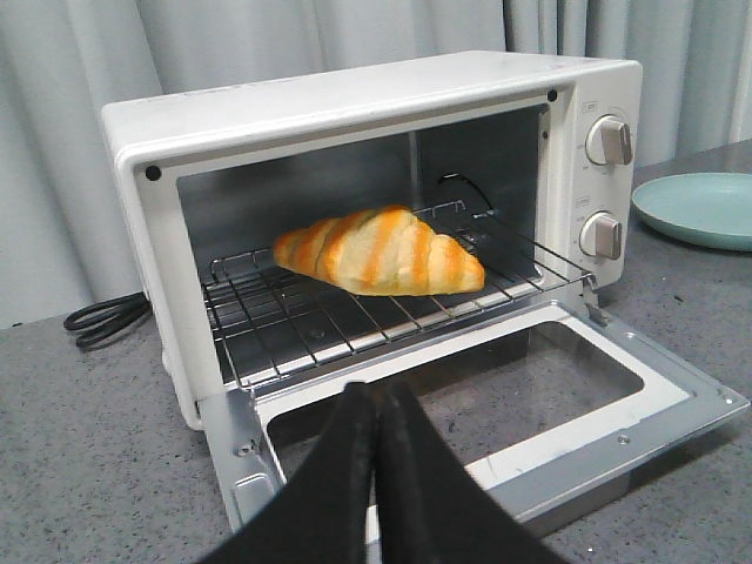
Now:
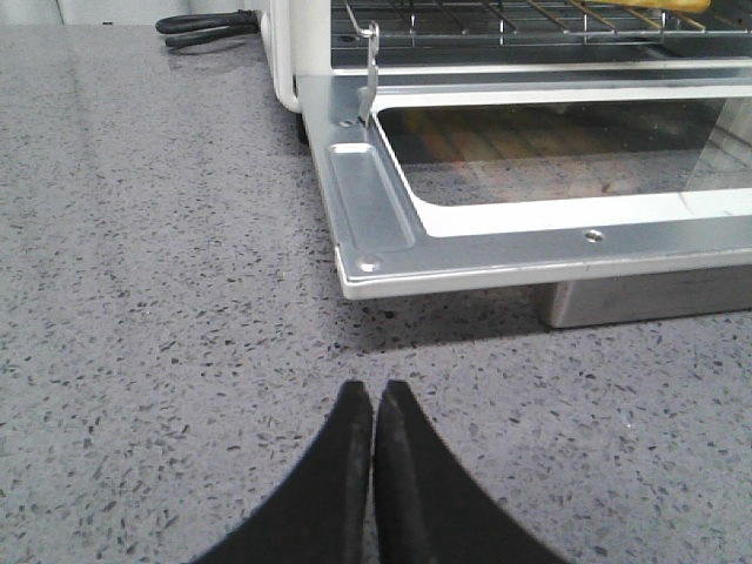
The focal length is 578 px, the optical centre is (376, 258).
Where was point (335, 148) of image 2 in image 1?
[238, 484]
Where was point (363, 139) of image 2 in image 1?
[258, 467]
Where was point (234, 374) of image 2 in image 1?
out of view
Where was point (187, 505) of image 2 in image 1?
out of view
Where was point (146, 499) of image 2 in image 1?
out of view
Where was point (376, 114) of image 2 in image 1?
[266, 428]
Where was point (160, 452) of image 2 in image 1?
out of view
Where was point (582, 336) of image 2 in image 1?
out of view
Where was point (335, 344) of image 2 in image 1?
out of view
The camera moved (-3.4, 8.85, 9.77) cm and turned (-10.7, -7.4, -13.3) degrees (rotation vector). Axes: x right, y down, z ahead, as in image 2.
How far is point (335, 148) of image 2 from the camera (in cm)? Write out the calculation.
Match in image 1: (238, 484)
Lens distortion: small
Corrected for the turn = (238, 484) rotated by (10.7, 7.4, 13.3) degrees = (287, 337)
Parallax in y = 337 − 148 = 189 px
Pixels from centre = 337 − 258 = 79 px
Depth = (focal length × move down − pixels from centre × move ahead) / parallax = (578 × 8.85 − 79 × 9.77) / 189 = (5115.3 − 771.83) / 189 = 4343.47 / 189 = 23.0 cm
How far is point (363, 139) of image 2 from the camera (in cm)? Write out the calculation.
Match in image 1: (258, 467)
Lens distortion: small
Corrected for the turn = (258, 467) rotated by (10.7, 7.4, 13.3) degrees = (307, 327)
Parallax in y = 327 − 139 = 188 px
Pixels from centre = 327 − 258 = 69 px
Depth = (focal length × move down − pixels from centre × move ahead) / parallax = (578 × 8.85 − 69 × 9.77) / 188 = (5115.3 − 674.13) / 188 = 4441.17 / 188 = 23.6 cm
